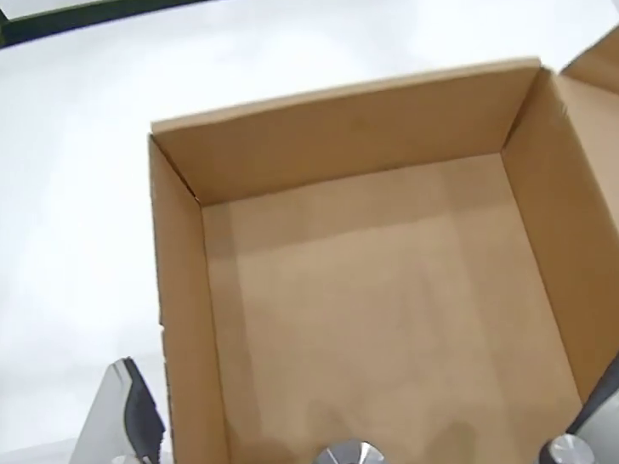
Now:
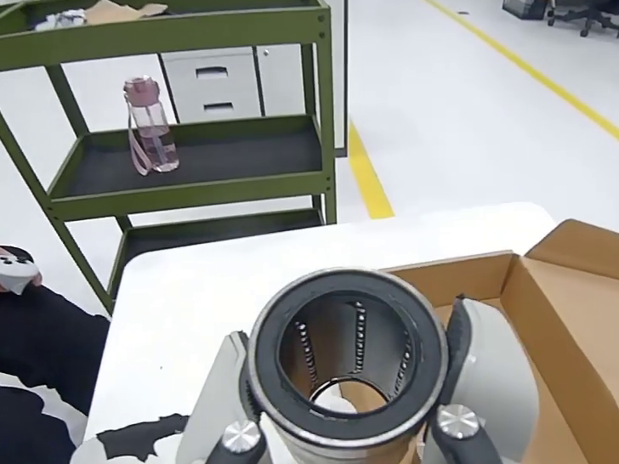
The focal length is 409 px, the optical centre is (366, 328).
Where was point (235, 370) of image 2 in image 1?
moved
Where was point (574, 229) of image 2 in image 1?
out of view
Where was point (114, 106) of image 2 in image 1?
out of view
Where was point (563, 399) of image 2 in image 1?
[576, 351]
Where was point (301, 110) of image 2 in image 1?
out of view
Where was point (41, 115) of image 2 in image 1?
out of view
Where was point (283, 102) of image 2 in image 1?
out of view
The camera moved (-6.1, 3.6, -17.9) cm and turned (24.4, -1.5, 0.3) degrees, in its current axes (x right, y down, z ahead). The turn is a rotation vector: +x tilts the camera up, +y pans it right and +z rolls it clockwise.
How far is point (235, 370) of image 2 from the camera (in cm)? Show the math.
Same point in image 1: it moved, so can't triangulate
Estimated depth ≈ 10.7 cm
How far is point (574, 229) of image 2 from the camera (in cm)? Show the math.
Same point in image 1: out of view, so can't triangulate
Estimated depth ≈ 41.0 cm
